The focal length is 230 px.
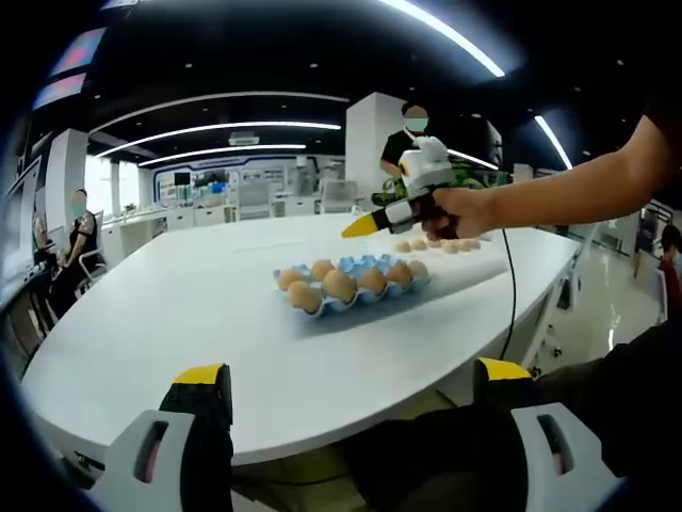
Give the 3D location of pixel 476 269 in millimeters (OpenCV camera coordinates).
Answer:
(275, 20, 431)

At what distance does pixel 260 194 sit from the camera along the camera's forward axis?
2.569m

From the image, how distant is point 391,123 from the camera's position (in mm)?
3138

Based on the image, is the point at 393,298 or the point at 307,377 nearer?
the point at 307,377

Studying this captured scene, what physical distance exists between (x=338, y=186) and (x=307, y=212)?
0.589 meters

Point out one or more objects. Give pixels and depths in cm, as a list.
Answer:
- white table (192, 309): 29.5 cm

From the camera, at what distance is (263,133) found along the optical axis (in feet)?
17.852

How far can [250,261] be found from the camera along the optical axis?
521 mm

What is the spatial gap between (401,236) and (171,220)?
2.703 meters

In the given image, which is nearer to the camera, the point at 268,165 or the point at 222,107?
the point at 222,107

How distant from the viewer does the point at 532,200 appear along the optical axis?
239 millimetres

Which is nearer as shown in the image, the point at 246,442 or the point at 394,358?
the point at 246,442

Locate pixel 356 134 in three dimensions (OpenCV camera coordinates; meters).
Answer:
(0.135, -2.214, 3.573)

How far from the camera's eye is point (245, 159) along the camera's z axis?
651.1 cm

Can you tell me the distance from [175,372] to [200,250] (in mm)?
546

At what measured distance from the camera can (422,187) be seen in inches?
11.68

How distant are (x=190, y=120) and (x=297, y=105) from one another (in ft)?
7.672

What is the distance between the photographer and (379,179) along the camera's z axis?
3.366 m
